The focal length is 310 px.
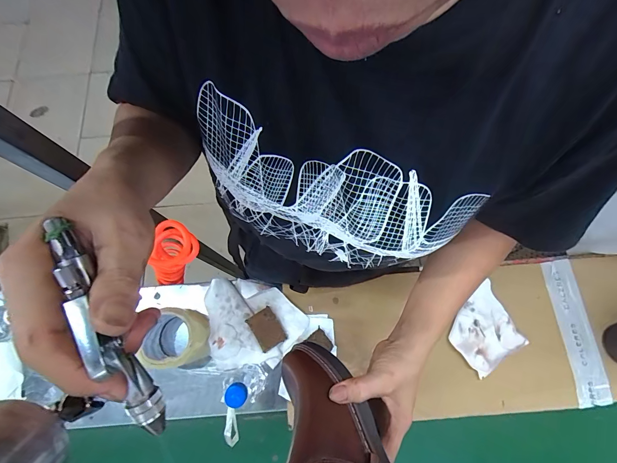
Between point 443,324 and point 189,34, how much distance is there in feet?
1.199

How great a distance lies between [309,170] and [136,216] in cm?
13.1

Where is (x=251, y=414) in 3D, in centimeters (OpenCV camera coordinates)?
(-9.8, 31.8, 54.4)

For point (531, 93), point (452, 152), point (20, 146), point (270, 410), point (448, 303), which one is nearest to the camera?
point (531, 93)

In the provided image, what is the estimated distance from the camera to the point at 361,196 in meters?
0.249

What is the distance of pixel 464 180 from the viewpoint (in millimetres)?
237

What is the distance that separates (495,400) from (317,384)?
1.356 feet

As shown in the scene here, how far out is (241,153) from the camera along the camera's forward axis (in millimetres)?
256

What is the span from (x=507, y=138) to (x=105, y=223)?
0.258 metres

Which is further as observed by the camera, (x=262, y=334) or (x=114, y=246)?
(x=262, y=334)

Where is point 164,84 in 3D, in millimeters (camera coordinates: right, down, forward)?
(-124, -127, 270)

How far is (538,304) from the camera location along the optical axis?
0.580m

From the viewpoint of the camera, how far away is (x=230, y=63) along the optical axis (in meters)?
0.219

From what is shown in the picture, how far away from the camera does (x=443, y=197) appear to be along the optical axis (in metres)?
0.246

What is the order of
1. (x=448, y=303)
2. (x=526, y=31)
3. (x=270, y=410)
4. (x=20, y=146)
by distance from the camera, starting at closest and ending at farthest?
(x=526, y=31) < (x=20, y=146) < (x=448, y=303) < (x=270, y=410)

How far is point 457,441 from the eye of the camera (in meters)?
0.580

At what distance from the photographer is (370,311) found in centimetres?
56.8

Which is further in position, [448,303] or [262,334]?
[262,334]

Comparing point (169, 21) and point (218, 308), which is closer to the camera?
point (169, 21)

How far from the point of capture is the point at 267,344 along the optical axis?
55.4 centimetres

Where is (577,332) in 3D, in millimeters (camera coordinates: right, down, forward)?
(483, 181, 562)

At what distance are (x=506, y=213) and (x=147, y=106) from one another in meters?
0.351

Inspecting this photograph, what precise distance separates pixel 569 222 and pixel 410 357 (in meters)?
0.205
